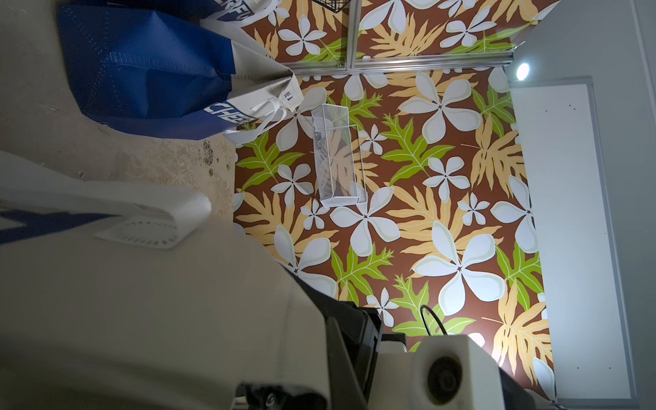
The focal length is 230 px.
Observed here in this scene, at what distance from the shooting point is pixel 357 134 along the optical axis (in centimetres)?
79.5

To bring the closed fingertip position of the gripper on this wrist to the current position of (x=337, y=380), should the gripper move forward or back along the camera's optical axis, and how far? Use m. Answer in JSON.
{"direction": "back", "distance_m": 0.032}

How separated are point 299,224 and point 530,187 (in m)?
0.77

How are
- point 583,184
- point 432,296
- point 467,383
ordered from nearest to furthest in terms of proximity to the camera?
point 467,383 < point 432,296 < point 583,184

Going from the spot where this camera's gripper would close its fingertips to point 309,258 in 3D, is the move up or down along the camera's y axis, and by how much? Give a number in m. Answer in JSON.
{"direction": "down", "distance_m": 0.121}

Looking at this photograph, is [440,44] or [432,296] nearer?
[432,296]

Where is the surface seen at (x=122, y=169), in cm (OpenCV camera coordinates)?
(-29.7, -4.3, 33.8)

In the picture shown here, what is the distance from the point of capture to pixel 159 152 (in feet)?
1.35

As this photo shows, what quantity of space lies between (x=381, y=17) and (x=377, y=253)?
25.44 inches

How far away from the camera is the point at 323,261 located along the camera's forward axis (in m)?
0.73

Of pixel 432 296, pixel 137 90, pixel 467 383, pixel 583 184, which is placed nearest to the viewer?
pixel 467 383

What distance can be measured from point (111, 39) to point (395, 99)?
29.74 inches

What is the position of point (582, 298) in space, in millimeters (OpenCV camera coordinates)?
(771, 273, 690)

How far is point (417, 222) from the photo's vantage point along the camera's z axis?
0.73 meters

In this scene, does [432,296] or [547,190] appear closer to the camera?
[432,296]

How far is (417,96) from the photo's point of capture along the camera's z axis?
808 millimetres

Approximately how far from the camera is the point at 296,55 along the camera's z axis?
0.78 metres

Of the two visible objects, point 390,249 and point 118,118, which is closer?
point 118,118

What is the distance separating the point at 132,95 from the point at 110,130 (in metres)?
0.09

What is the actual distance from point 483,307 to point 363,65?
828mm

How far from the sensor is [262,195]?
2.562 ft

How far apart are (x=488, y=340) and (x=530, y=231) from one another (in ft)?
1.09

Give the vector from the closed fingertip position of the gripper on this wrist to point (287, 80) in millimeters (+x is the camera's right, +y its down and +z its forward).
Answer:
(-45, -186, 182)

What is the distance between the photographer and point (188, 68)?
28.8cm

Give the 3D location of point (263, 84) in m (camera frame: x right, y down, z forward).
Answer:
(-0.076, -0.134, 0.283)

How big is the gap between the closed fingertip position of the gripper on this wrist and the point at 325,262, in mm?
649

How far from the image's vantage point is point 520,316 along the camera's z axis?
0.68m
